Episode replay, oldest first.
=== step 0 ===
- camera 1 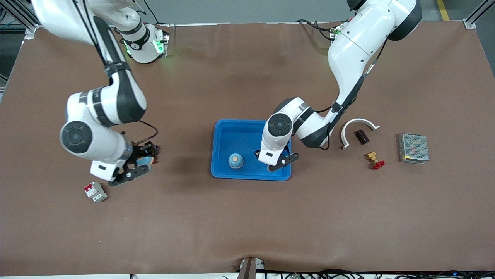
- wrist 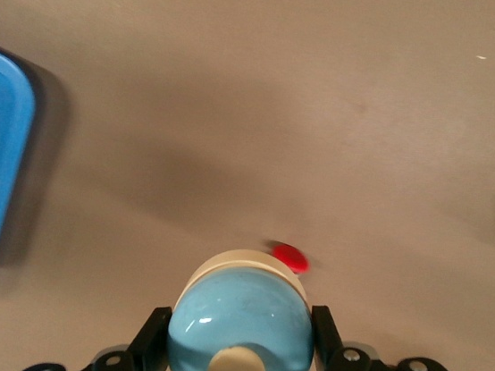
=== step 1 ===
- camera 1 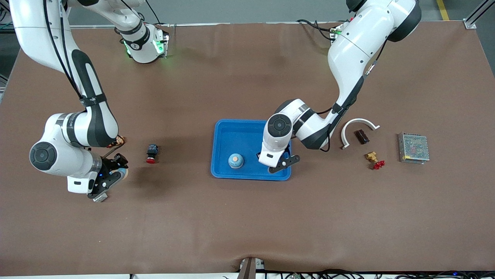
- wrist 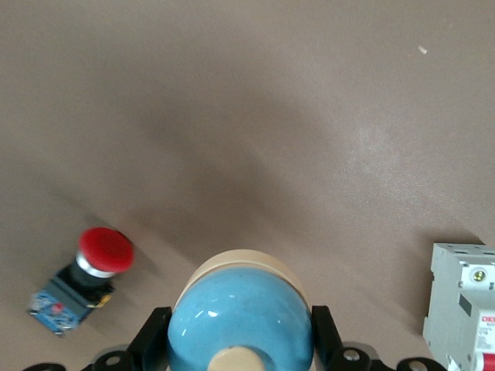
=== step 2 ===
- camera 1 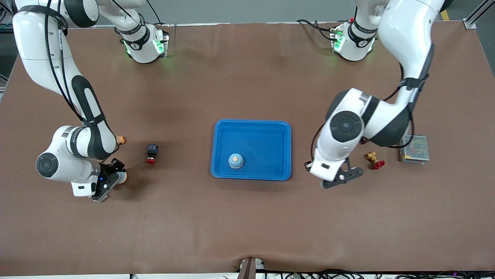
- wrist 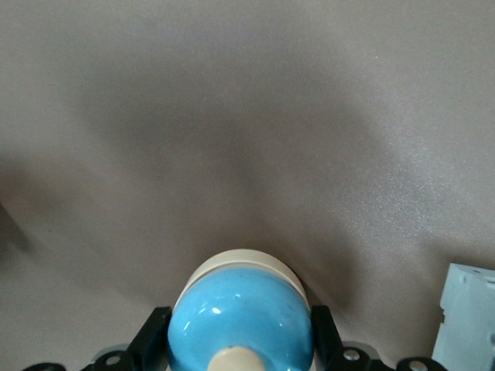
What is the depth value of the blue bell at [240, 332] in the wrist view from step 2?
~11.9 cm

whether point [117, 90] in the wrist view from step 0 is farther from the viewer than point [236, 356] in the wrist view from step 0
yes

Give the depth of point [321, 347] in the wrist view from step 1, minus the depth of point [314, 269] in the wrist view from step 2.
-3.2 cm

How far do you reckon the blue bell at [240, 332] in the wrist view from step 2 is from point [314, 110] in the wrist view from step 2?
~9.1 cm

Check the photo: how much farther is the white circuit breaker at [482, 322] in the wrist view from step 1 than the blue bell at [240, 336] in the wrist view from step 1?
~5.2 cm

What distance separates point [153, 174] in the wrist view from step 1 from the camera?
~24.7 cm

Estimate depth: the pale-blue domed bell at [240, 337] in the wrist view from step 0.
~11.9 cm

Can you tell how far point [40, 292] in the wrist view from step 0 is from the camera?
~38.5 cm

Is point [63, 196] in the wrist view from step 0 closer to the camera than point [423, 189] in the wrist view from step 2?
no

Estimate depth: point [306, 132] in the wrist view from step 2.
~14.4 cm

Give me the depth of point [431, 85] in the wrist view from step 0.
~29.9 cm

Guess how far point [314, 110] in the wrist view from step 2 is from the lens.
~14.2 cm

